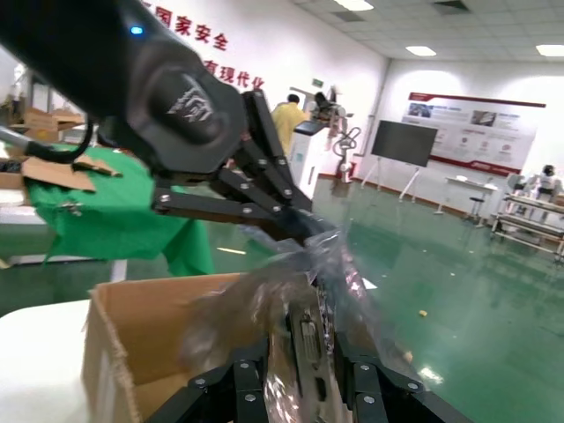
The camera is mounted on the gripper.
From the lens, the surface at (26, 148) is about 0.28 m away.
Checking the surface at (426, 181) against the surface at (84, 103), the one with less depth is the surface at (84, 103).
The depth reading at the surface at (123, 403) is 0.28 m.
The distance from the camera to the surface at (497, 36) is 5.71 m.
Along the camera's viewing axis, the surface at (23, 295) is 1.72 m out.
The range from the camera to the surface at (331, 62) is 7.46 m.
